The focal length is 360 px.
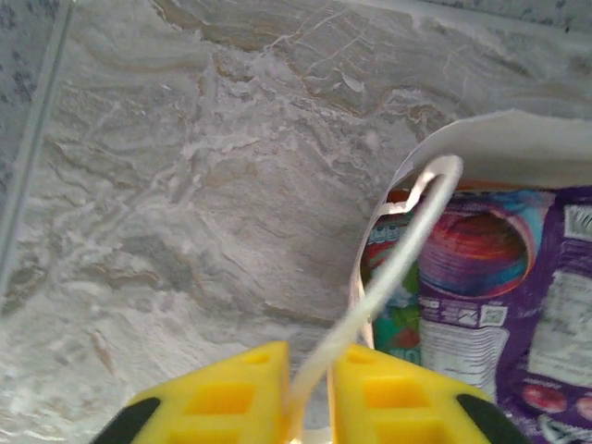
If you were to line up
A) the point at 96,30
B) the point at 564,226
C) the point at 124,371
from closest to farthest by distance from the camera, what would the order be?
the point at 564,226
the point at 124,371
the point at 96,30

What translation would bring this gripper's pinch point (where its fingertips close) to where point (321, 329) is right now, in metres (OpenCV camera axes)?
(0.021, 0.080, 0.295)

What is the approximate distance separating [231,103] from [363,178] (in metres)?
0.172

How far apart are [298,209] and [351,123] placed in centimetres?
11.7

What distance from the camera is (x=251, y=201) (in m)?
0.401

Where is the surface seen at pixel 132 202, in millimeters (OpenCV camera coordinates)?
(-184, -22, 396)

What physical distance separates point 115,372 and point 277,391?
1.252ft

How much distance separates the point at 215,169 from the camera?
404 mm

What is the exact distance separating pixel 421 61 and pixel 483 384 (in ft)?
1.210

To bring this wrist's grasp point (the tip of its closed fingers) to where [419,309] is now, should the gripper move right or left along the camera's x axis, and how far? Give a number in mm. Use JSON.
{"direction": "right", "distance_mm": 66}

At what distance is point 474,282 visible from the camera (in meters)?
0.185

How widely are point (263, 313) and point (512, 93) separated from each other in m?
0.387

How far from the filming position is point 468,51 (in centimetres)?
43.2

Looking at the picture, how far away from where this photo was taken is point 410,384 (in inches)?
2.71

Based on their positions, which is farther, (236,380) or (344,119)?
(344,119)

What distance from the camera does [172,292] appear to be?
38.7cm

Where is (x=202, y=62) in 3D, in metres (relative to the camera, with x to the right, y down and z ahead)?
(-0.114, -0.185, 0.417)

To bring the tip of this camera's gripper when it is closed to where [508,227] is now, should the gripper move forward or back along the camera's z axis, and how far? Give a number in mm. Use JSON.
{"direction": "forward", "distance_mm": 89}

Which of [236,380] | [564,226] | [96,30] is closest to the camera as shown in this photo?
[236,380]

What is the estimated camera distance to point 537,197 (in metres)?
0.183

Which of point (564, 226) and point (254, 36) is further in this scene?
point (254, 36)

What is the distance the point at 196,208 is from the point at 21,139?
8.76 inches

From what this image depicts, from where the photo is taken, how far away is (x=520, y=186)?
20.4 cm

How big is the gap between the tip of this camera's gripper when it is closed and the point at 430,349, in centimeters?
13.1

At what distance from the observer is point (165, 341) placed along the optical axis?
1.248ft

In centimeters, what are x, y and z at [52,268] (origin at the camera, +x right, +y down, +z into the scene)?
(-26.6, 4.9, 38.5)

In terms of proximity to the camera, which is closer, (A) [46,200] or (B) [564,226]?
(B) [564,226]
